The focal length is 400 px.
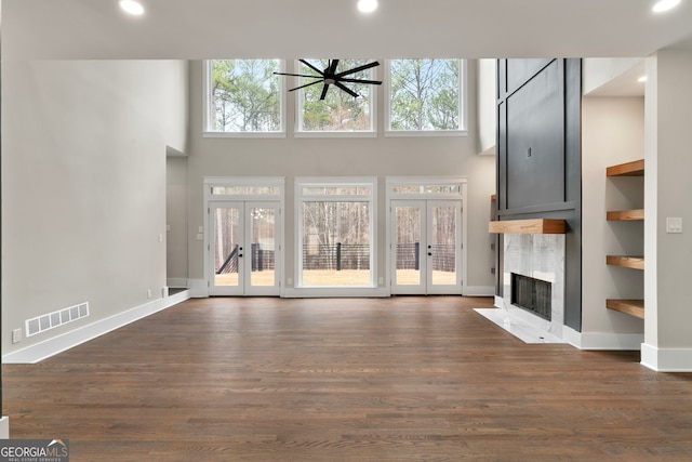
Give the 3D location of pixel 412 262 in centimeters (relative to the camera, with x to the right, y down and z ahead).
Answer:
(131, 62, 783)

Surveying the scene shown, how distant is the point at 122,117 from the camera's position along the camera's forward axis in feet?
17.5

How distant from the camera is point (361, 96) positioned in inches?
310

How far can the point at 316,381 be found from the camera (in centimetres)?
320

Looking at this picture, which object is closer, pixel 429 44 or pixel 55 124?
pixel 429 44

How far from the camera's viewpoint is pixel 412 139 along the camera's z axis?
7.75m

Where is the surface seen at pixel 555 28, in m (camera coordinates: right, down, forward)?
(1.56, -1.51, 2.97)

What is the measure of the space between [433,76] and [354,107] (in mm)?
1712

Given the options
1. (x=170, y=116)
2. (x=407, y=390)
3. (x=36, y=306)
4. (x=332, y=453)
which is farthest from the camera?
(x=170, y=116)

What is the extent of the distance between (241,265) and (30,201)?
13.8 ft

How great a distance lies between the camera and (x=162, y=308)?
6371 mm

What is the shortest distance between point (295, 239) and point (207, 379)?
461 cm

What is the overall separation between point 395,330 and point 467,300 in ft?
9.27

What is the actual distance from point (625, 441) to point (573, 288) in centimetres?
223

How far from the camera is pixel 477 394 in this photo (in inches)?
115

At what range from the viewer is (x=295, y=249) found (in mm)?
7738

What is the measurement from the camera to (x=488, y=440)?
2.27 m

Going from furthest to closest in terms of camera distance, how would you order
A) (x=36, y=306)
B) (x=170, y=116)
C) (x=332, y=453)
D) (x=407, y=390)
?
(x=170, y=116) → (x=36, y=306) → (x=407, y=390) → (x=332, y=453)

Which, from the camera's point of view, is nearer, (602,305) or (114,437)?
(114,437)

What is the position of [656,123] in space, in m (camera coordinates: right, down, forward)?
(2.64, -0.91, 3.37)

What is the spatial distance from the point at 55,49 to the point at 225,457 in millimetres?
3432

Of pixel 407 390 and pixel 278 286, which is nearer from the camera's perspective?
pixel 407 390

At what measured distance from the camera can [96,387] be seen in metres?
3.06
